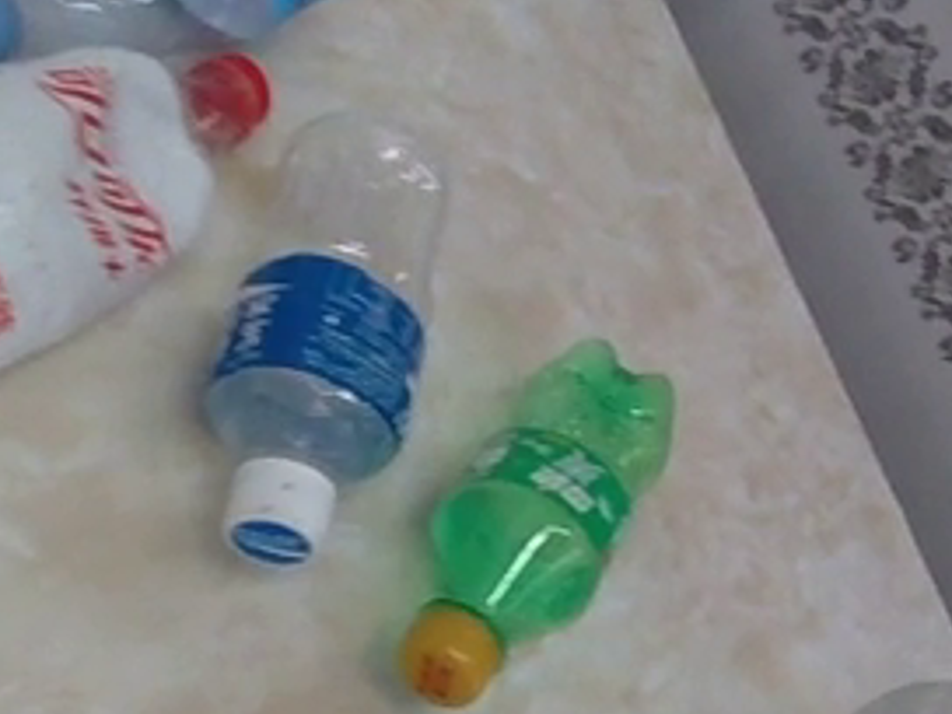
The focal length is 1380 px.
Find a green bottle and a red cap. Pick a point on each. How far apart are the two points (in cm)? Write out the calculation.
Green bottle: at (537, 512), depth: about 45.2 cm
Red cap: at (225, 92), depth: about 47.8 cm
Difference across the image: about 18.0 cm
Depth difference = 47.8 - 45.2 = 2.6 cm
Straight-line distance = sqrt(difference across the image^2 + depth difference^2) = sqrt(18.0^2 + 2.6^2) = 18.2 cm
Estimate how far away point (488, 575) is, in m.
0.447
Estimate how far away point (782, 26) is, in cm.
77.1
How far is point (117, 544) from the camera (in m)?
0.411
